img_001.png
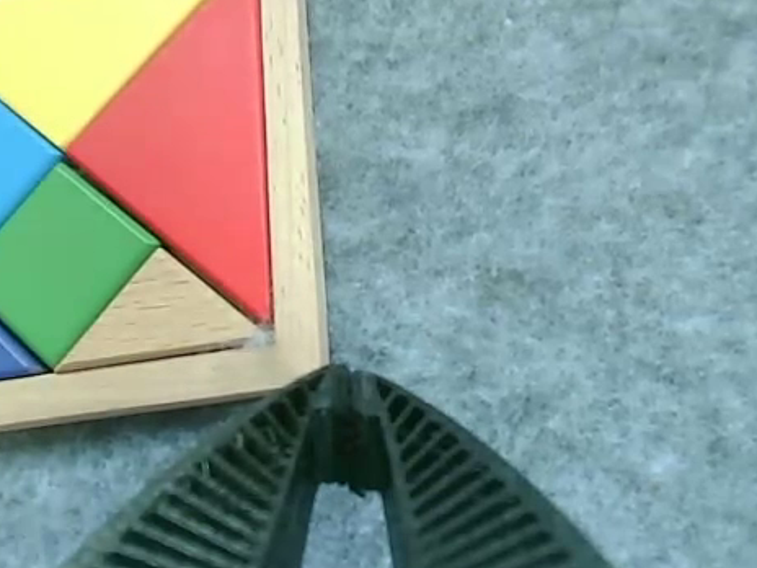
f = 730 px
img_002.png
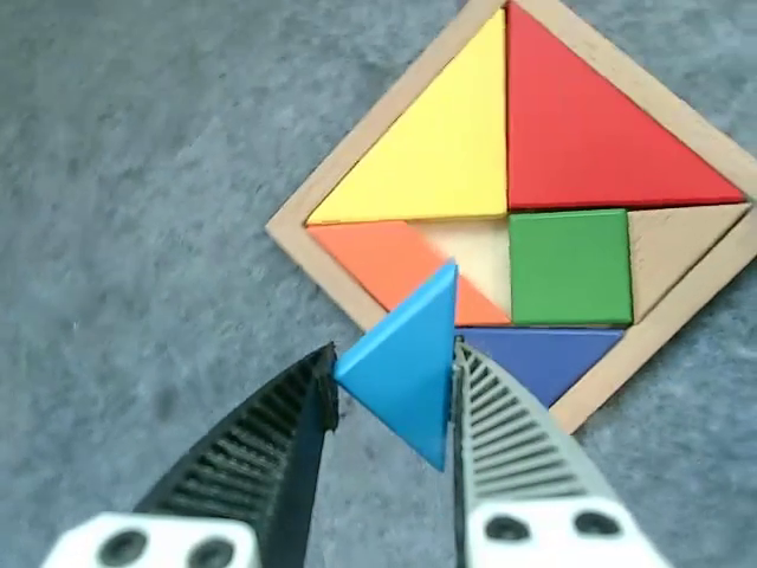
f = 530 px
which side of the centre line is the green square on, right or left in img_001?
left
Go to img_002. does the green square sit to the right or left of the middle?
right
